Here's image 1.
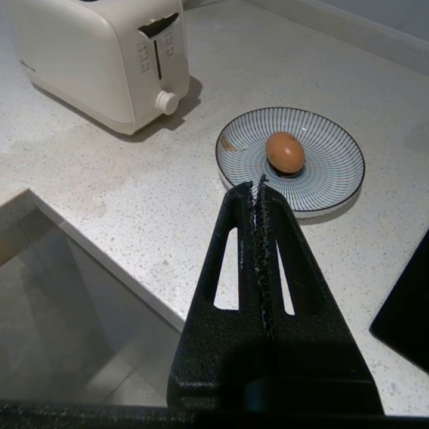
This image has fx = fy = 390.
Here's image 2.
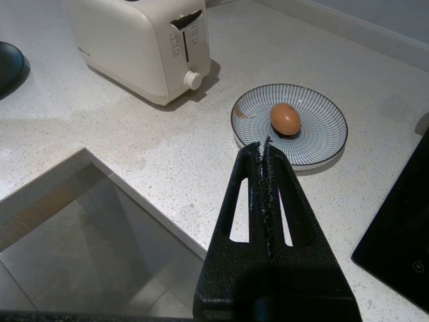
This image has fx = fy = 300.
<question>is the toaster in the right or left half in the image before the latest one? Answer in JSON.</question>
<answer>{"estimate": "left"}</answer>
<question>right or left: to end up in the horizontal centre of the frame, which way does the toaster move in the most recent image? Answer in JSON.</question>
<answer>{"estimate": "right"}</answer>
